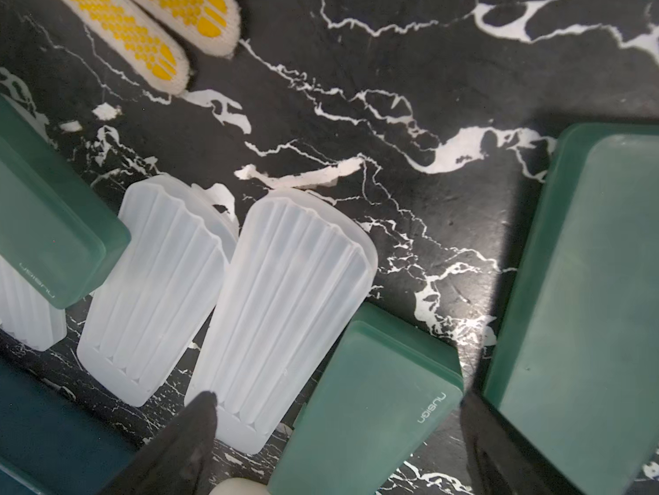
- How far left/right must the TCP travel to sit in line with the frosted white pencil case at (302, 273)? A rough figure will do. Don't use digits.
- left: two centimetres
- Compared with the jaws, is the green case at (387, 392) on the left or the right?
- right
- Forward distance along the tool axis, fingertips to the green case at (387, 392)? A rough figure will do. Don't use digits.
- five centimetres
